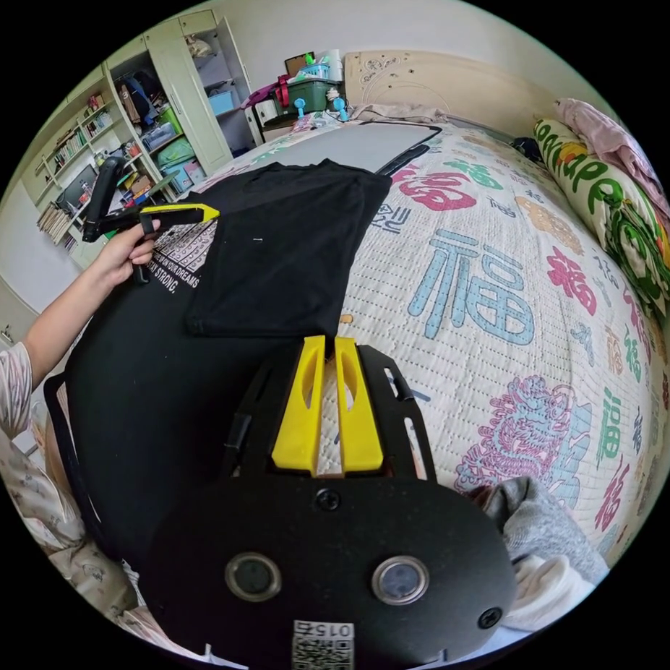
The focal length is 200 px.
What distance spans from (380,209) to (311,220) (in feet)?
0.65

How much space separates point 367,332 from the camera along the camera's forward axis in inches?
13.66

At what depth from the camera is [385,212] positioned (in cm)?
50.0

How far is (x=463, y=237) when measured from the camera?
434 mm

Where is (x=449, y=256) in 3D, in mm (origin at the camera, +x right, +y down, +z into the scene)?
(264, -182, 409)

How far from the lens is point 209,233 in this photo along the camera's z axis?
557mm

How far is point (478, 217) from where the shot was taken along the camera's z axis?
47.1 cm

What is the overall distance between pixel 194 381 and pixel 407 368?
0.39 m

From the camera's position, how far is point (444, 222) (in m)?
0.46

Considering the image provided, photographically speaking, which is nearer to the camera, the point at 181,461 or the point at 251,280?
the point at 181,461

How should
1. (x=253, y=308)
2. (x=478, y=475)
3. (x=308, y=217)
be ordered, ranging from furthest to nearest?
(x=308, y=217)
(x=253, y=308)
(x=478, y=475)

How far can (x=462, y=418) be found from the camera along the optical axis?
265mm

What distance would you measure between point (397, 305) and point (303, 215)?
35.5 cm

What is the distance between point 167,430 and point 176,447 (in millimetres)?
44

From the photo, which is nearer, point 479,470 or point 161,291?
point 479,470

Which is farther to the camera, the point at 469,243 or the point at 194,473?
the point at 469,243

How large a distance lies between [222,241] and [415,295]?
20.95 inches

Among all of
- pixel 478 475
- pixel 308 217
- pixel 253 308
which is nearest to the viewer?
pixel 478 475

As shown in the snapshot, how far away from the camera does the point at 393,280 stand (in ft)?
1.28

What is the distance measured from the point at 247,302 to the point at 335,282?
7.09 inches

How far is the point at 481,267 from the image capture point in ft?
1.27

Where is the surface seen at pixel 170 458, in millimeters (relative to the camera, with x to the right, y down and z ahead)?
(-315, 234, 266)

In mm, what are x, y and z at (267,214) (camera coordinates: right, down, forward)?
(-197, -362, 530)
